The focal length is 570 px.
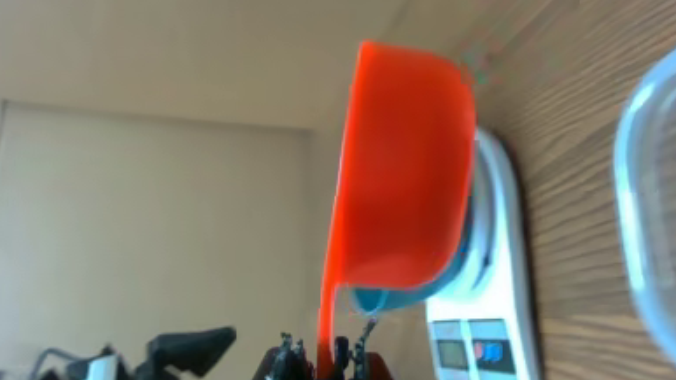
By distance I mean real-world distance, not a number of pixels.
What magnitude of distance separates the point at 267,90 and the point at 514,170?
621 mm

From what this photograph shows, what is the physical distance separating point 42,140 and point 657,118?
1093 millimetres

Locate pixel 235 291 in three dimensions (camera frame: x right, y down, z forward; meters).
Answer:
(-0.210, 0.208, 1.179)

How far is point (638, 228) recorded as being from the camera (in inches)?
8.40

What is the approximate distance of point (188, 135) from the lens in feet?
3.780

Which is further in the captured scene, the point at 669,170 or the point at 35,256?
the point at 35,256

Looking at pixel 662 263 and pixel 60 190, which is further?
pixel 60 190

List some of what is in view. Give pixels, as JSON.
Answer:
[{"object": "red scoop", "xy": [400, 175]}]

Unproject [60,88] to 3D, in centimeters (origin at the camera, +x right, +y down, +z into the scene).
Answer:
(-47.8, -17.6, 97.4)

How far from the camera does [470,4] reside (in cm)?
51.9

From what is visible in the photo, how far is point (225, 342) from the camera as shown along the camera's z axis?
0.569 meters

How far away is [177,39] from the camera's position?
794 mm

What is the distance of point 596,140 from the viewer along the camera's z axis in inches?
13.59

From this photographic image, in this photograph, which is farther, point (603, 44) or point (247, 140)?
point (247, 140)

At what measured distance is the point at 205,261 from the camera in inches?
45.73

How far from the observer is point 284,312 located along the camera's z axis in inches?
47.63

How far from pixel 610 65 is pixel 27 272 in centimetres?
105.0

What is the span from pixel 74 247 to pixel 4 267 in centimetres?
12.0
